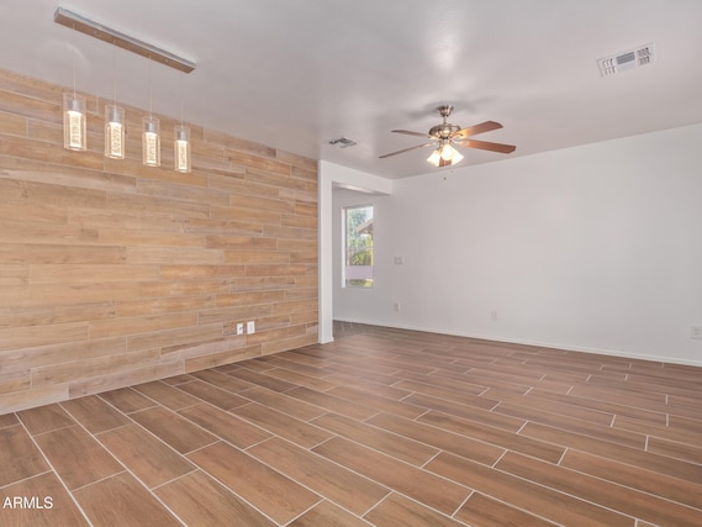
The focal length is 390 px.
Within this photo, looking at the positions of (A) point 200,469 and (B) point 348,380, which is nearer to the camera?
(A) point 200,469

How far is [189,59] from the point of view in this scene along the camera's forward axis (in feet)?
8.55

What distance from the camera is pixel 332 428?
98.2 inches

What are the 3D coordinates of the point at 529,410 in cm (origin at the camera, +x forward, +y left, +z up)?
(277, -129, -106)

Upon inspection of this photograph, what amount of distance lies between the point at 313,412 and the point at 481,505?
135 cm

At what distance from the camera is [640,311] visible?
13.9 feet

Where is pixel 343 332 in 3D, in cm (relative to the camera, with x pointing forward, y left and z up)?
(595, 11, -106)

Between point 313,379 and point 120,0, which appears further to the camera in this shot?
point 313,379

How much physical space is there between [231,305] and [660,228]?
4.68 m

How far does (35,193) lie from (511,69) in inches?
140

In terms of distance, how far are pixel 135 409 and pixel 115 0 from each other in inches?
101

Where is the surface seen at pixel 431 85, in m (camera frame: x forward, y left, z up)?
(2.96, -0.62, 1.36)

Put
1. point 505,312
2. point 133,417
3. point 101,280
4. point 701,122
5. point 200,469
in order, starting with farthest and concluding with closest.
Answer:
point 505,312, point 701,122, point 101,280, point 133,417, point 200,469

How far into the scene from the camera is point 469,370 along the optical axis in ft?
12.5

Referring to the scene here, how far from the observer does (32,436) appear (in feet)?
7.89

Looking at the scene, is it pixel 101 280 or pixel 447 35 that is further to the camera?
pixel 101 280

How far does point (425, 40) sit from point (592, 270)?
355cm

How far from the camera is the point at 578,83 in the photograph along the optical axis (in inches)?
116

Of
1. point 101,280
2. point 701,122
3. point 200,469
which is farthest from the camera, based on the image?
point 701,122

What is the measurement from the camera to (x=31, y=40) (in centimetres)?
242

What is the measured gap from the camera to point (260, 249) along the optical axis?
177 inches

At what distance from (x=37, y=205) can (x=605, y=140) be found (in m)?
5.48

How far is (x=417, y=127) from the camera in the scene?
389cm
